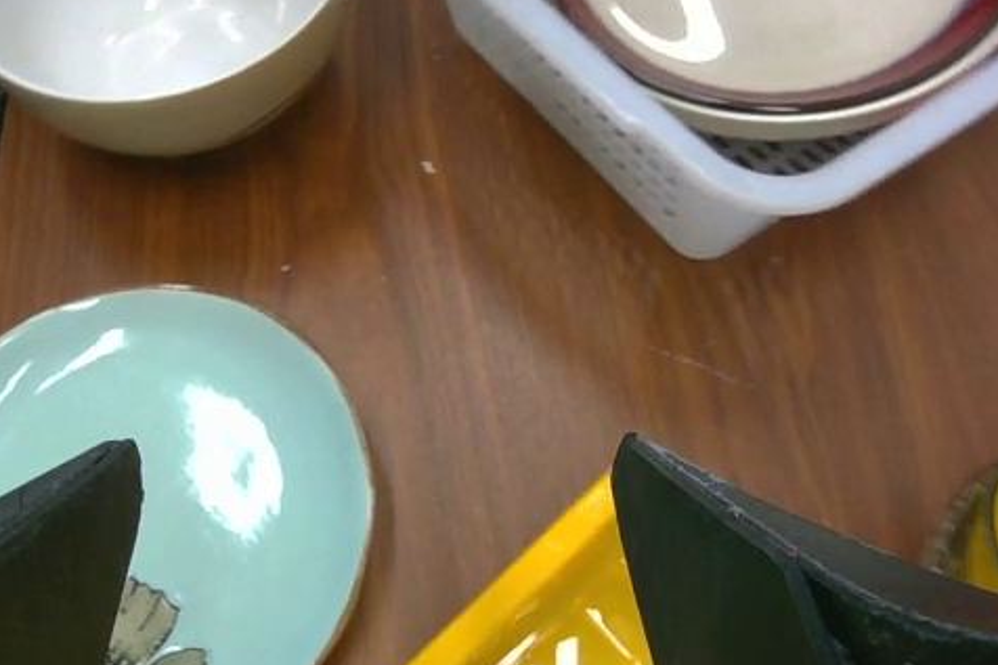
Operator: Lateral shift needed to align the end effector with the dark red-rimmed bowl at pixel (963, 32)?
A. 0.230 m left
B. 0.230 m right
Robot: B.
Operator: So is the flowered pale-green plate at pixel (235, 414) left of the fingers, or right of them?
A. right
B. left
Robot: B.
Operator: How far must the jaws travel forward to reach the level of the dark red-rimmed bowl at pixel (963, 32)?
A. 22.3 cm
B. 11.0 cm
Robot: A.
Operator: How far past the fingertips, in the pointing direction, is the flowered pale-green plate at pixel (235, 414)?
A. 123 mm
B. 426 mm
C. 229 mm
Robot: A.
